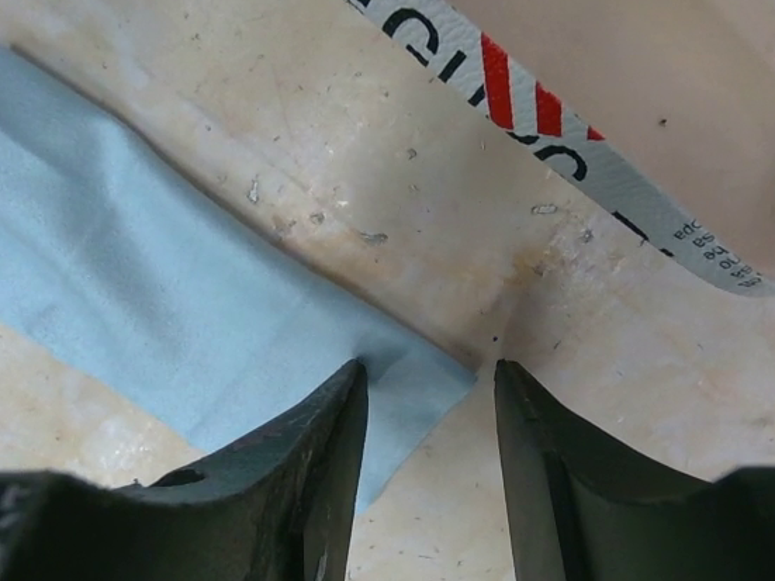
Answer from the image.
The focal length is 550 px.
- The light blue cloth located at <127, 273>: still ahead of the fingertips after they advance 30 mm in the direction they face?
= no
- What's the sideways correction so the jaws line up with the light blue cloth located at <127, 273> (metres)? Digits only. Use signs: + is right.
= -0.079
